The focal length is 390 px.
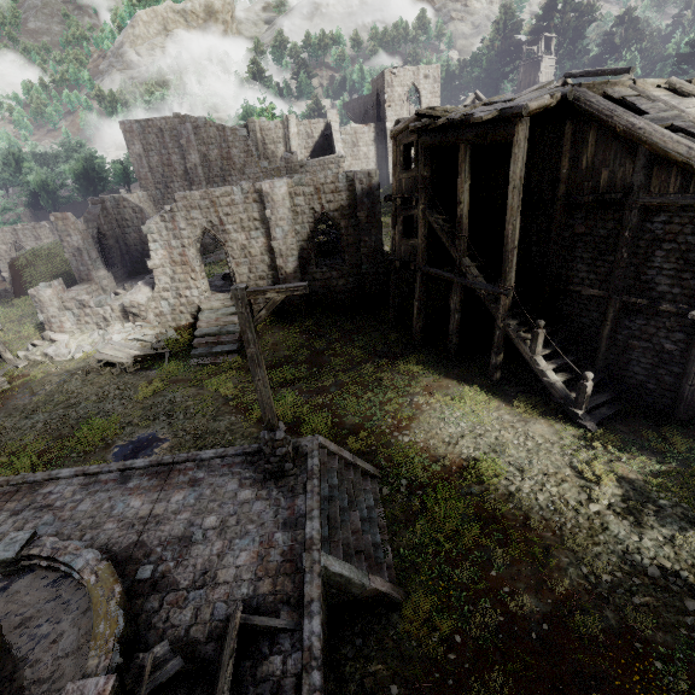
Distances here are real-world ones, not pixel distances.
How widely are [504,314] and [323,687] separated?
1195 centimetres

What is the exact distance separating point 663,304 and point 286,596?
500 inches

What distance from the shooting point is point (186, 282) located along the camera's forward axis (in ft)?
75.7

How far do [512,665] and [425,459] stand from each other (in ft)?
18.1

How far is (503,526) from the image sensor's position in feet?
30.7

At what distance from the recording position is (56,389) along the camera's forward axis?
18695 mm

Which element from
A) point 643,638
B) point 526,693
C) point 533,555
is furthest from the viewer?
point 533,555

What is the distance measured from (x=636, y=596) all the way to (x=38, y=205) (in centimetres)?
8902

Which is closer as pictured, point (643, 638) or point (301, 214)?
point (643, 638)

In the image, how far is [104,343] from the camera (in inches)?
891

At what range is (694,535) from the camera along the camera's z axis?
8.59 metres

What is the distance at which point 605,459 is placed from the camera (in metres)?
10.9

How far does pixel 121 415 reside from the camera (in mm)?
15878

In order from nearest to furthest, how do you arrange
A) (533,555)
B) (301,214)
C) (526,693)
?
1. (526,693)
2. (533,555)
3. (301,214)

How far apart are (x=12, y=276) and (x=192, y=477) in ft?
108

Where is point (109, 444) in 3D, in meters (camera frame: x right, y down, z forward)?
(-8.78, 3.60, 14.18)

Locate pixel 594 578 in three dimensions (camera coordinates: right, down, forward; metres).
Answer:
(5.21, 4.89, 7.93)

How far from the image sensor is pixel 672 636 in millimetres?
6916

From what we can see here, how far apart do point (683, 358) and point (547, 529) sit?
6827mm

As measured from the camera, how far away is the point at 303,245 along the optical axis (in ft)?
74.4

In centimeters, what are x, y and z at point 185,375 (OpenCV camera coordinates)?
(-783, 140, 1866)

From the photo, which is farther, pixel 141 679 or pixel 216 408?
pixel 216 408

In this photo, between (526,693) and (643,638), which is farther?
(643,638)
